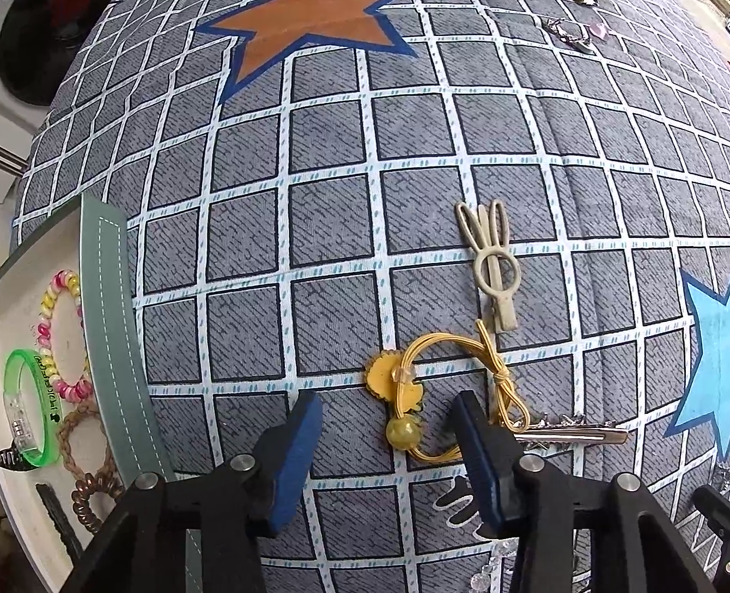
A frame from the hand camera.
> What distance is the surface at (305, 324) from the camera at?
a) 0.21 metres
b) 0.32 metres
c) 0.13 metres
c
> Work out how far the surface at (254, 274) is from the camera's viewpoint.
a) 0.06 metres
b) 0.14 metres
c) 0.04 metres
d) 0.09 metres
b
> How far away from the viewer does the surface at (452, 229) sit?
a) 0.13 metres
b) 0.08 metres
a
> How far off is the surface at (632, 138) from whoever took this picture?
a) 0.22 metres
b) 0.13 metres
b
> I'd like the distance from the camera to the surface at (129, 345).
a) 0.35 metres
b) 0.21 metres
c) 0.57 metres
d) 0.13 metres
d
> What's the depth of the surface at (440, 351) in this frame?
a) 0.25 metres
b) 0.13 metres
b
